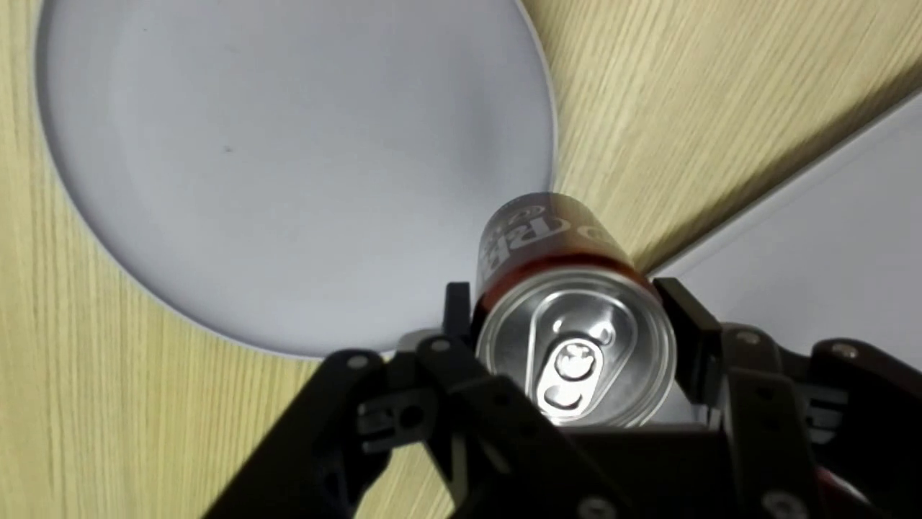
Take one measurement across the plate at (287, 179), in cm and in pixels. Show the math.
True size ≈ 26.3 cm
Edges: (61, 178), (552, 178)
Apparent size = 552 - 61 = 491 px
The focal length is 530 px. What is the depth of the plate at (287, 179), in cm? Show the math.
Depth = focal length × true size / apparent size = 530 × 26.3 / 491 = 28.4 cm
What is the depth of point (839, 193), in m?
0.29
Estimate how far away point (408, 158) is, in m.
0.29
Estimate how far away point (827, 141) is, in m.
0.28
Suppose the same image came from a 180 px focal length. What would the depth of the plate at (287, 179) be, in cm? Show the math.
Depth = focal length × true size / apparent size = 180 × 26.3 / 491 = 9.6 cm
